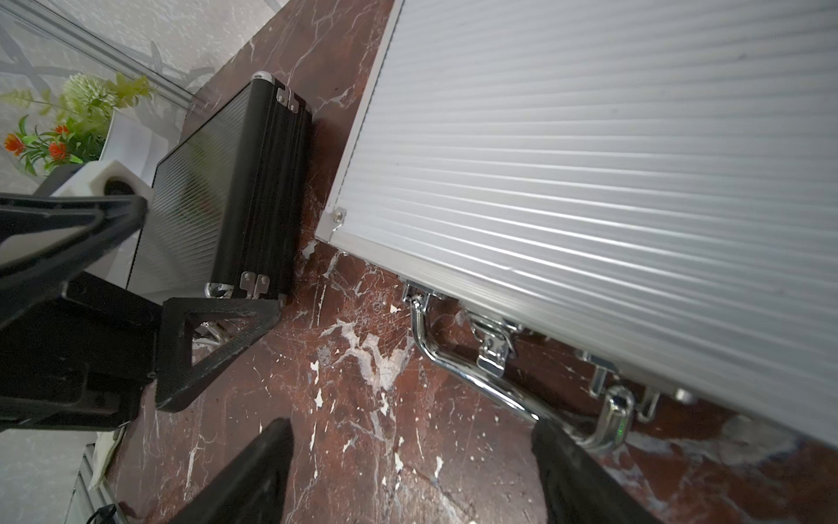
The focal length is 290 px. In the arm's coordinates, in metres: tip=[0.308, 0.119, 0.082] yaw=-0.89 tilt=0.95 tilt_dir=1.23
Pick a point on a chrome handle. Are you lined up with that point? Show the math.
Chrome handle: pixel (609, 433)
Going straight down, the gripper lands at: (495, 406)
Error right in the picture ≈ 0.050 m
Error up in the picture ≈ -0.003 m
Picture right, in the arm's axes = (cos(yaw), sin(yaw)) = (cos(-0.89), sin(-0.89)) = (0.629, -0.777)
Picture up, in the arm's axes = (-sin(yaw), cos(yaw)) = (0.777, 0.629)
Move = error right * picture right + error up * picture up = 0.050 * (0.629, -0.777) + (-0.003) * (0.777, 0.629) = (0.029, -0.041) m
New position = tip + move = (0.308, 0.119) + (0.029, -0.041) = (0.337, 0.078) m
Length of the move = sqrt(0.029^2 + (-0.041)^2) = 0.050 m
Lined up (within 0.02 m)? 0.050 >= 0.02, so no
